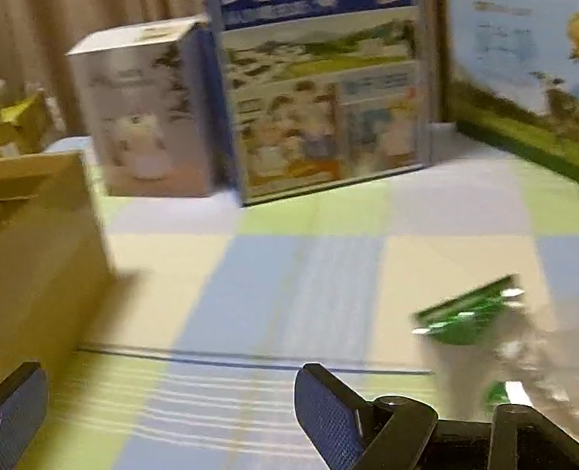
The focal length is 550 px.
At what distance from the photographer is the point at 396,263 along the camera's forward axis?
0.480 m

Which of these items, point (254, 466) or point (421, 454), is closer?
point (421, 454)

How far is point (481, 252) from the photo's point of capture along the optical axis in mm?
482

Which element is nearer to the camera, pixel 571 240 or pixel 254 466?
pixel 254 466

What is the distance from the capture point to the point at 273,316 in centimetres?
43.1

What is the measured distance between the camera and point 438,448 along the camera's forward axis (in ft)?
0.289

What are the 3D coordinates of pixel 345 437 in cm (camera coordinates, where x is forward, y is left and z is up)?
(9.9, -1.2, -3.8)

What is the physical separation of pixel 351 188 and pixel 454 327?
26.4 centimetres

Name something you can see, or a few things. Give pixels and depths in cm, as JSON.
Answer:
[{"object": "green packet", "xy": [470, 312], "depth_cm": 36.8}, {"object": "checked tablecloth", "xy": [247, 307], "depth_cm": 44.5}]

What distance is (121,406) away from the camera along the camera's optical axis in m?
0.357

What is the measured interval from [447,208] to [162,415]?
34.8 cm

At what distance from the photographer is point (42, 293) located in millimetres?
357

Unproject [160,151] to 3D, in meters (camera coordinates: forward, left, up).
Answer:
(0.591, 0.139, 0.091)

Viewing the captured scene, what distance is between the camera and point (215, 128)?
594 mm

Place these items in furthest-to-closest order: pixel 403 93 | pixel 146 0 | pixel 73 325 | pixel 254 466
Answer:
pixel 146 0
pixel 403 93
pixel 73 325
pixel 254 466

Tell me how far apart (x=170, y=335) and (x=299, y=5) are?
32.4 cm

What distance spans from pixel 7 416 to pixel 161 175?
1.746ft

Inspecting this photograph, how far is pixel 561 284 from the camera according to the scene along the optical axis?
429mm
